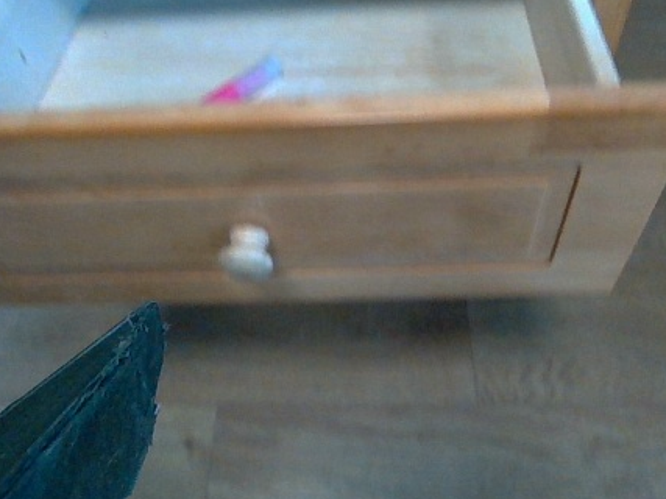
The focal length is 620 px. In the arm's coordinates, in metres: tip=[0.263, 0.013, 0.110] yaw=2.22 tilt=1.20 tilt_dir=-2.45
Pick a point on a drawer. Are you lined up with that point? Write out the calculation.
Drawer: pixel (326, 131)
Going straight down, the gripper lands: below the image
Gap right in the image ≈ -0.029 m
Gap up in the image ≈ 0.127 m
Image right, in the arm's axes = (cos(yaw), sin(yaw)) = (cos(2.22), sin(2.22)) = (-0.605, 0.797)
Image up, in the arm's axes = (-sin(yaw), cos(yaw)) = (-0.797, -0.605)
Move = gap right × image right + gap up × image up = -0.029 × (-0.605, 0.797) + 0.127 × (-0.797, -0.605) = (-0.084, -0.100) m
Goal = tip + move = (0.263, 0.013) + (-0.084, -0.100) = (0.179, -0.087) m
Distance to move = √((-0.084)² + (-0.100)²) = 0.131 m
Lined up (within 0.02 m)? 0.131 ≥ 0.02, so no
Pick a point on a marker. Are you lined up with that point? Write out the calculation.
Marker: pixel (244, 81)
Going straight down, the gripper lands: below the image
Gap right in the image ≈ -0.098 m
Gap up in the image ≈ 0.250 m
Image right, in the arm's axes = (cos(yaw), sin(yaw)) = (cos(2.22), sin(2.22)) = (-0.605, 0.797)
Image up, in the arm's axes = (-sin(yaw), cos(yaw)) = (-0.797, -0.605)
Move = gap right × image right + gap up × image up = -0.098 × (-0.605, 0.797) + 0.250 × (-0.797, -0.605) = (-0.140, -0.229) m
Goal = tip + move = (0.263, 0.013) + (-0.140, -0.229) = (0.123, -0.216) m
Distance to move = √((-0.140)² + (-0.229)²) = 0.268 m
Lined up (within 0.02 m)? 0.268 ≥ 0.02, so no
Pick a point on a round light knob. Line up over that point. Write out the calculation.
Round light knob: pixel (248, 250)
Going straight down, the gripper lands: below the image
Gap right in the image ≈ -0.077 m
Gap up in the image ≈ 0.117 m
Image right, in the arm's axes = (cos(yaw), sin(yaw)) = (cos(2.22), sin(2.22)) = (-0.605, 0.797)
Image up, in the arm's axes = (-sin(yaw), cos(yaw)) = (-0.797, -0.605)
Move = gap right × image right + gap up × image up = -0.077 × (-0.605, 0.797) + 0.117 × (-0.797, -0.605) = (-0.047, -0.132) m
Goal = tip + move = (0.263, 0.013) + (-0.047, -0.132) = (0.216, -0.119) m
Distance to move = √((-0.047)² + (-0.132)²) = 0.140 m
Already lined up (within 0.02 m)? 0.140 ≥ 0.02, so no
